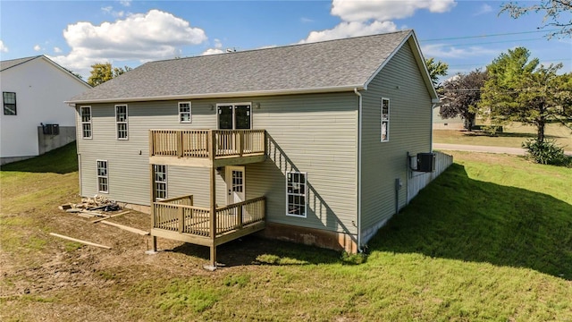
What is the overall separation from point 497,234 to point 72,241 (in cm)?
1482

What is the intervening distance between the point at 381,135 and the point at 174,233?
24.9 ft

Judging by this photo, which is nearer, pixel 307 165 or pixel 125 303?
pixel 125 303

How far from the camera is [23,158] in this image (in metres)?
26.7

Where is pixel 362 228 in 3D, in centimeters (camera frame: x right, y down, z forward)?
(241, 213, 1162)

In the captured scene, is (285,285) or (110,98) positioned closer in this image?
(285,285)

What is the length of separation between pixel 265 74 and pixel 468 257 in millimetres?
9179

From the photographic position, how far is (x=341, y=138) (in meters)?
11.5

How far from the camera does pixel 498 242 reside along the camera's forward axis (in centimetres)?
1208

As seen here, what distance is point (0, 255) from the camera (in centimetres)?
1180

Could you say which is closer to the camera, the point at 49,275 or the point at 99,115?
the point at 49,275

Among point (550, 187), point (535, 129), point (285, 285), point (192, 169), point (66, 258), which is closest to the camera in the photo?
point (285, 285)

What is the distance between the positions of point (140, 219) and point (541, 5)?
16081mm

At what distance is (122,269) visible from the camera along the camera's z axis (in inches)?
422

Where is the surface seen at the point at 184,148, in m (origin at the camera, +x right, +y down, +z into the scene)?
(-3.17, -0.41, 11.52)

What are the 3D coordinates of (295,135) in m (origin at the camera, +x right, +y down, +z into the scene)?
(0.31, -0.85, 12.30)

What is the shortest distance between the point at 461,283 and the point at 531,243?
4353mm

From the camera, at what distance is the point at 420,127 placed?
53.8 ft

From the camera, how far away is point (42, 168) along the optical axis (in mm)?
25047

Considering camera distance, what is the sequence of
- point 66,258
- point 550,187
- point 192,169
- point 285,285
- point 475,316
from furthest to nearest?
1. point 550,187
2. point 192,169
3. point 66,258
4. point 285,285
5. point 475,316

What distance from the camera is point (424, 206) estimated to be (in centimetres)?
1484

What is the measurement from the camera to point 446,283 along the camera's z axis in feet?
31.1

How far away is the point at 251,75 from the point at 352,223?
6790mm
